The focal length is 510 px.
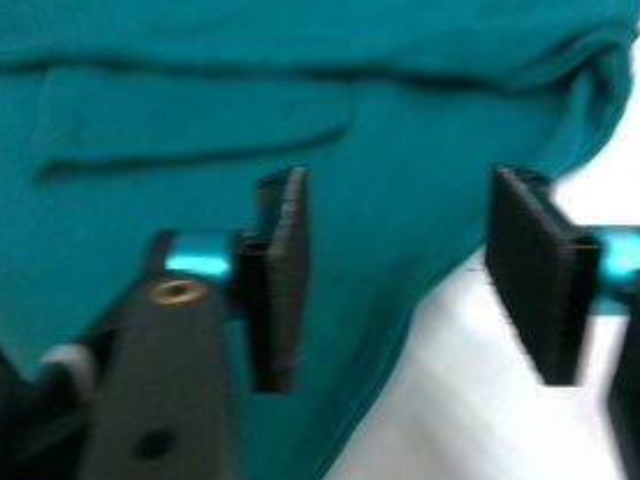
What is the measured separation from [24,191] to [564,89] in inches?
8.12

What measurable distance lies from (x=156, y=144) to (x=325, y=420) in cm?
11.7

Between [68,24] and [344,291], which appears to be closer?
[344,291]

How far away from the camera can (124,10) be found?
0.718 ft

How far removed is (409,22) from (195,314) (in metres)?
0.16

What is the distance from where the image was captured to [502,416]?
0.456ft

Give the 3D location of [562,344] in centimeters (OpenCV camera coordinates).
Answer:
(4.1, 1.8, 8.3)

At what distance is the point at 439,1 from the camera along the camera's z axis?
0.19 metres

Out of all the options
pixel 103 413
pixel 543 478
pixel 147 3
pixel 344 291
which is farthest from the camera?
pixel 147 3

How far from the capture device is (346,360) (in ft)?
0.53

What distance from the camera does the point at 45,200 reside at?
0.663 feet

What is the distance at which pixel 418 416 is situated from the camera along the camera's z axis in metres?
0.15

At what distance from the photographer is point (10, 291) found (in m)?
0.20

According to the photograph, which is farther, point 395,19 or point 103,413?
point 395,19

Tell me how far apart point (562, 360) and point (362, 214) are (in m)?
0.10

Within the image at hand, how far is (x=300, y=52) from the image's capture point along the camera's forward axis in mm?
196

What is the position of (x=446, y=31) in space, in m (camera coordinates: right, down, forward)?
(0.047, -0.078, 0.183)

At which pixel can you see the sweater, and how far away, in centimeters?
[216,26], 20.8 centimeters
